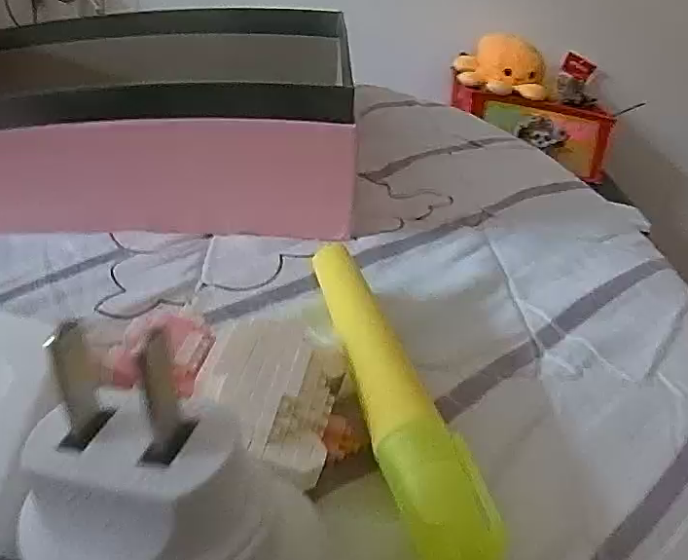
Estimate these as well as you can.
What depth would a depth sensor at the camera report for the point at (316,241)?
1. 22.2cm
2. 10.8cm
1
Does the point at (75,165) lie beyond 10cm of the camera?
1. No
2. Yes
2
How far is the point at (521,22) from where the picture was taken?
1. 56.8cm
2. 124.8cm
2
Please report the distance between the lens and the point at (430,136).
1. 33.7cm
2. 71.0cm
1
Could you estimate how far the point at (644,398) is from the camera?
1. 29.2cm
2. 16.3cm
2
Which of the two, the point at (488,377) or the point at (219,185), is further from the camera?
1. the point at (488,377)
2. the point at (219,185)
2
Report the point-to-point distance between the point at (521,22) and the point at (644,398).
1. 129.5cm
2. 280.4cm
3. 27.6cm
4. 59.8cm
1
